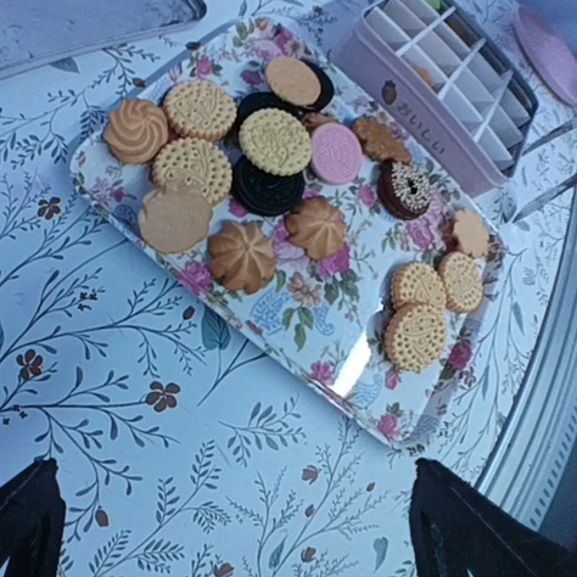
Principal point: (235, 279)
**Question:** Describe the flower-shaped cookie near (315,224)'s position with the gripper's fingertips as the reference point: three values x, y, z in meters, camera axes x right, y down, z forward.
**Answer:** (0.050, -0.086, 0.161)

